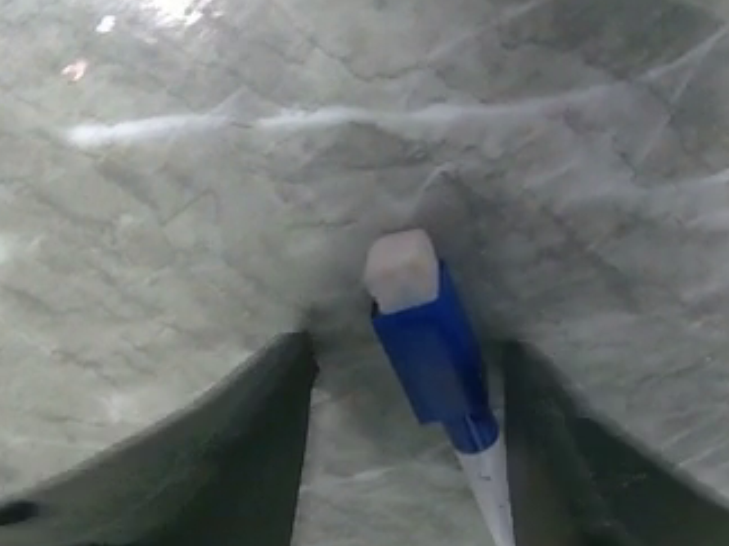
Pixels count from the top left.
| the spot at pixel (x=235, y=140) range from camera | 0.135 metres. |
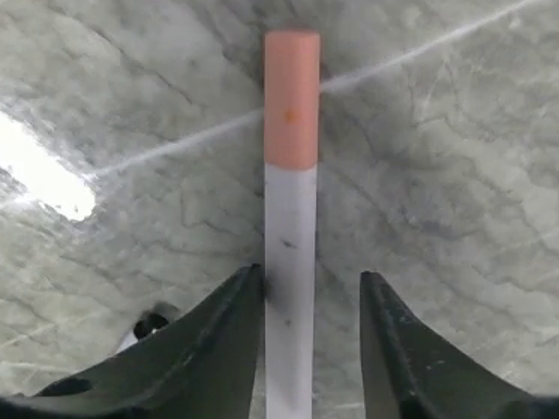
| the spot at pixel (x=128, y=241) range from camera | 0.150 metres. |
